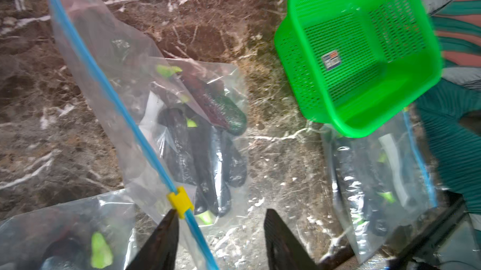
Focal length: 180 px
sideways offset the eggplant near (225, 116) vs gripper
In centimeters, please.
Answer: 1.0 cm to the right.
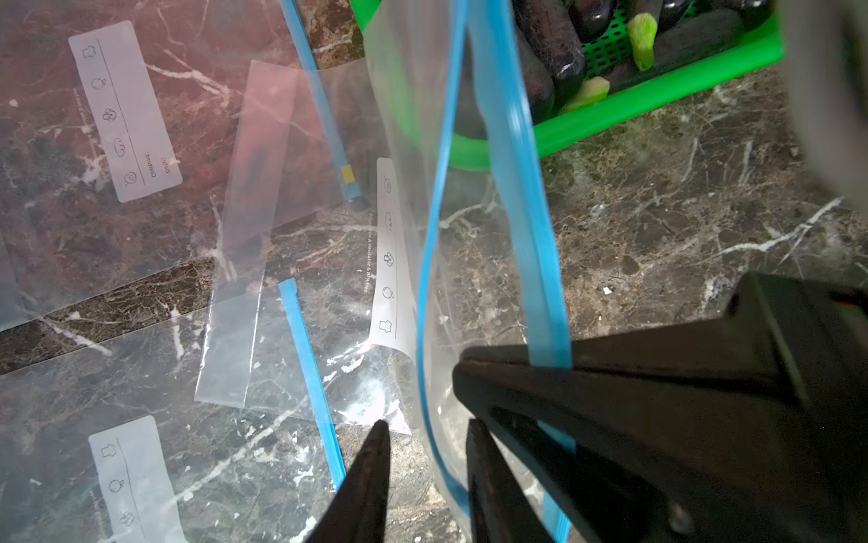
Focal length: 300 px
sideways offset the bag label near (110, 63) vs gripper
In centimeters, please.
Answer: 26.9 cm to the left.
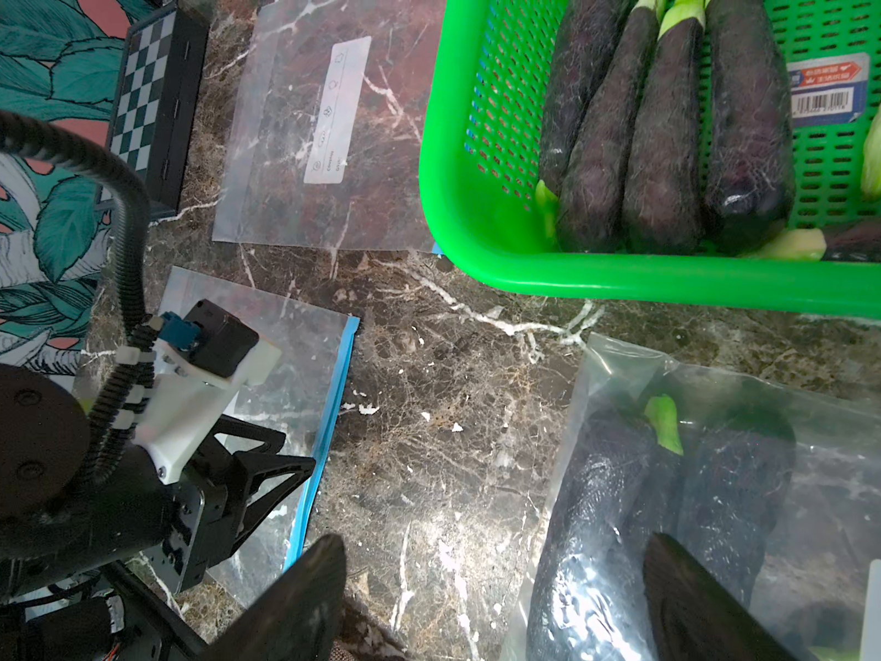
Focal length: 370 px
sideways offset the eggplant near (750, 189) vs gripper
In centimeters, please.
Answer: 12.0 cm to the right.
